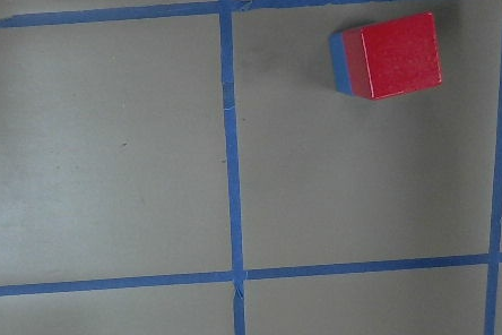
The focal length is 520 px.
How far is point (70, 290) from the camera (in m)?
0.49
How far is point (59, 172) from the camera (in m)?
0.46
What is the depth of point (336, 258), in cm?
48.7
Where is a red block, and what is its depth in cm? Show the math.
Pixel: (389, 58)
Endpoints: (379, 22), (395, 95)
Size in pixels = sqrt((395 - 379)^2 + (95 - 22)^2) = 75 px
Real size: about 5.1 cm
Distance = focal length * real size / size in pixels = 520 * 5.1 / 75 = 35.4 cm
